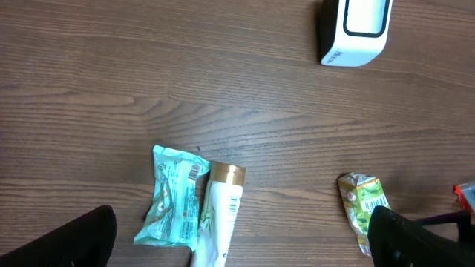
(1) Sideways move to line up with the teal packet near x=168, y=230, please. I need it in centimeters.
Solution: left: 9 centimeters
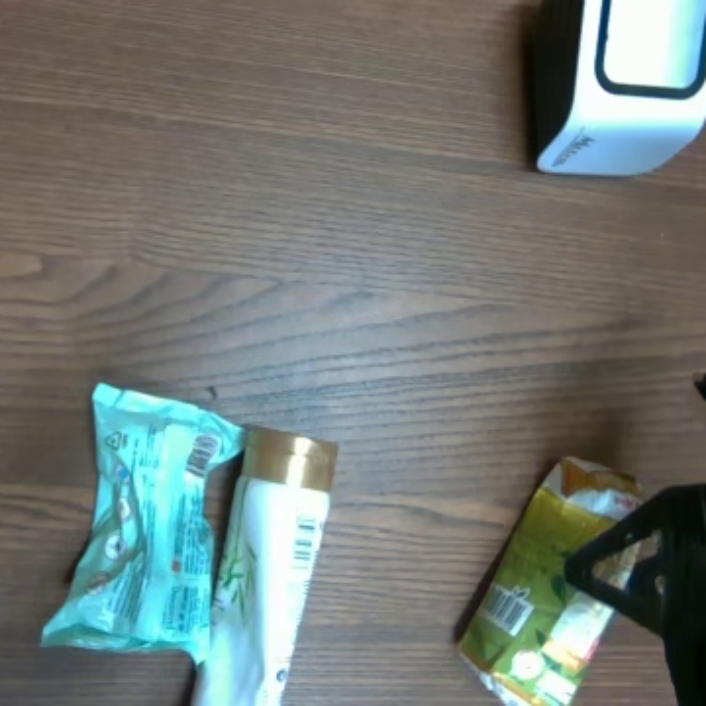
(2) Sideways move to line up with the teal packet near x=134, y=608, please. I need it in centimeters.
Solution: left: 9 centimeters
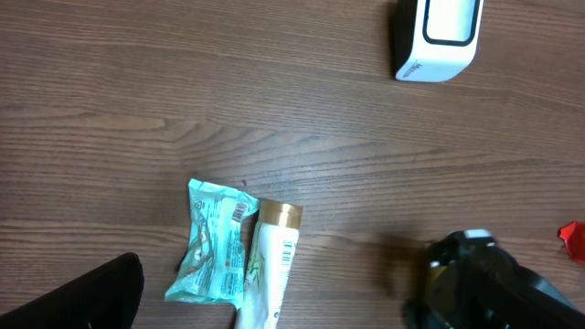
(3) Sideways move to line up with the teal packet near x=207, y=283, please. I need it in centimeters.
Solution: left: 9 centimeters
